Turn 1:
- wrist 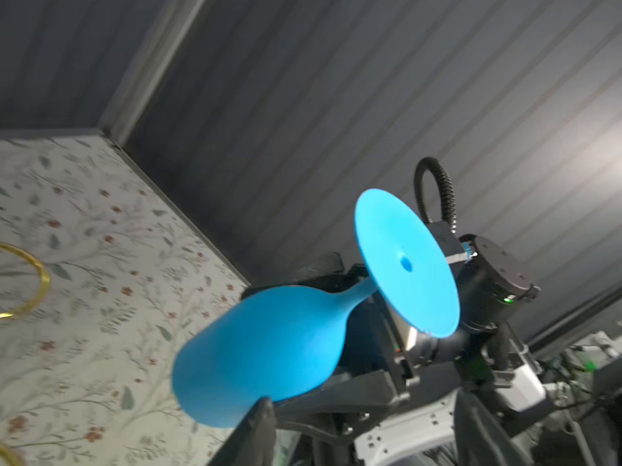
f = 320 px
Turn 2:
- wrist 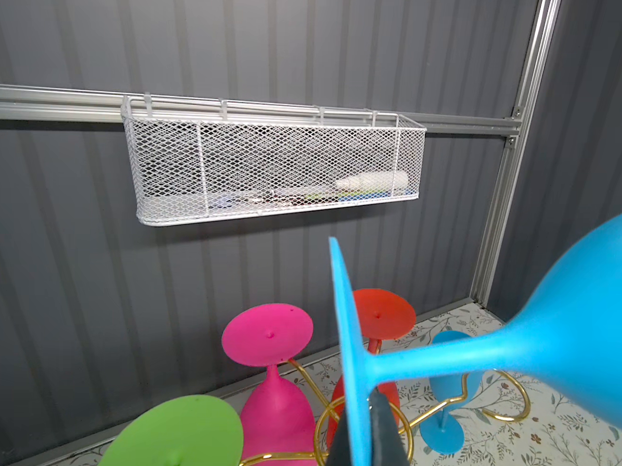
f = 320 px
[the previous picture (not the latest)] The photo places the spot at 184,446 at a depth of 0.501 meters.
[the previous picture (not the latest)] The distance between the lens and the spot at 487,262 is 0.248 meters.
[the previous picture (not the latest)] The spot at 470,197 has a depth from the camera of 0.610 meters.
